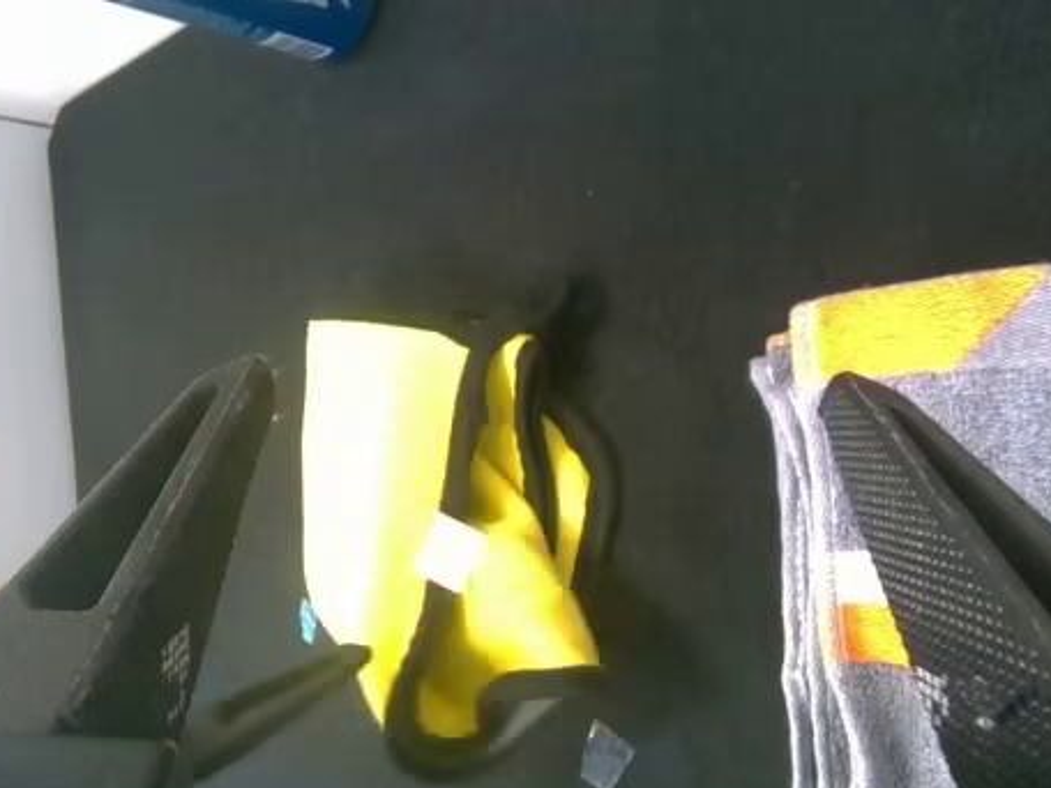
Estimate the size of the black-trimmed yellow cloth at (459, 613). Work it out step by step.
True size ≈ 16.9 cm
Edge pixels: (451, 332), (465, 772)
Size in the image = √((465 − 451)² + (772 − 332)²) = 440 px
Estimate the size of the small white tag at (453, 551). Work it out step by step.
True size ≈ 2.5 cm
Edge pixels: (438, 582), (466, 526)
Size in the image = √((466 − 438)² + (582 − 526)²) = 63 px
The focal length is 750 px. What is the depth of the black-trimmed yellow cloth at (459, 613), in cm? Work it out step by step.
Depth = focal length × true size ÷ size in the image = 750 × 16.9 ÷ 440 = 28.8 cm
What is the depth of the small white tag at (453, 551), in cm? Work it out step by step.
Depth = focal length × true size ÷ size in the image = 750 × 2.5 ÷ 63 = 29.8 cm
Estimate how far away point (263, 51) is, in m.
0.42
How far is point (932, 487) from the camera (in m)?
0.09
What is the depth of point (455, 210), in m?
0.33
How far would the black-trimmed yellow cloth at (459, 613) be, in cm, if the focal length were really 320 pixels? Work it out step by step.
Depth = focal length × true size ÷ size in the image = 320 × 16.9 ÷ 440 = 12.3 cm
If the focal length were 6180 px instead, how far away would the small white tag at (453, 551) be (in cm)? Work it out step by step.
Depth = focal length × true size ÷ size in the image = 6180 × 2.5 ÷ 63 = 245.2 cm
